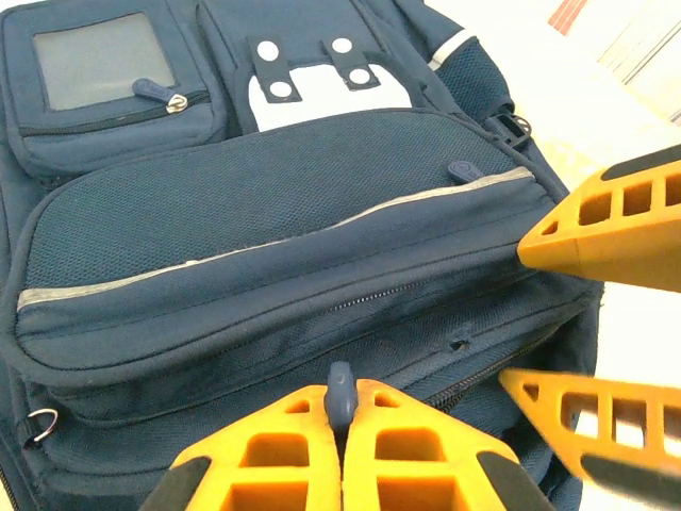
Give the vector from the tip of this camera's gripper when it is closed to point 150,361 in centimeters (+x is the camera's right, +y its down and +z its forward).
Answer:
(-5.8, -0.1, 3.3)

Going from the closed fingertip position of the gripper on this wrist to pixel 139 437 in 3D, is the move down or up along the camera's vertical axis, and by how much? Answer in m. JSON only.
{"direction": "down", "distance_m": 0.027}

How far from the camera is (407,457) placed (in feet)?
0.24

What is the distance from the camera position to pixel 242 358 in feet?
0.45

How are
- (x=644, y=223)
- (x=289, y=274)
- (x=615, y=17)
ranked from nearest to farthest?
(x=644, y=223) → (x=289, y=274) → (x=615, y=17)

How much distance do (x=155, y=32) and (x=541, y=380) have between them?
34.0cm

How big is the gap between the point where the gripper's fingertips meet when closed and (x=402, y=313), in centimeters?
7.0

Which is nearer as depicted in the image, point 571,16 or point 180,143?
point 180,143

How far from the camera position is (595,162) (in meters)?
0.41

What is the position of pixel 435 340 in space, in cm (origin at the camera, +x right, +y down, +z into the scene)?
(3.8, 3.3, 15.8)

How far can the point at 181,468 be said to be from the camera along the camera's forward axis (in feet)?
0.20

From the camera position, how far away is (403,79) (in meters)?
0.31

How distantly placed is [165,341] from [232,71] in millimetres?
225

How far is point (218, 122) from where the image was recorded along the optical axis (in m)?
0.27

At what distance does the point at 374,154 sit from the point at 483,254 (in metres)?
0.09

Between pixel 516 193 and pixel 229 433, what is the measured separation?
0.17 meters

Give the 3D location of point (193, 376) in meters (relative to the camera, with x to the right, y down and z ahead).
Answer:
(-0.047, 0.040, 0.135)

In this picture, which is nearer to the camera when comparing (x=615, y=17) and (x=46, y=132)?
(x=46, y=132)

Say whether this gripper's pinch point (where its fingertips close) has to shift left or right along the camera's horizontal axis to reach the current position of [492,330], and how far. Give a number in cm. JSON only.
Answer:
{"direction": "right", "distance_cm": 6.0}

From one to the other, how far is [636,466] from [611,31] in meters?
0.60

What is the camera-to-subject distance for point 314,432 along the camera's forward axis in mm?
70

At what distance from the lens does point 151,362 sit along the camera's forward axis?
0.13m

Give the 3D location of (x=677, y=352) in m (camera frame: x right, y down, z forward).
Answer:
(0.271, 0.080, 0.326)

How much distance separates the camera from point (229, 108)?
0.28m

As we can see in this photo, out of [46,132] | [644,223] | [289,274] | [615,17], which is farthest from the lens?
[615,17]

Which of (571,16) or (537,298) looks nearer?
(537,298)

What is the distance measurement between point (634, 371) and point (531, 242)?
249 millimetres
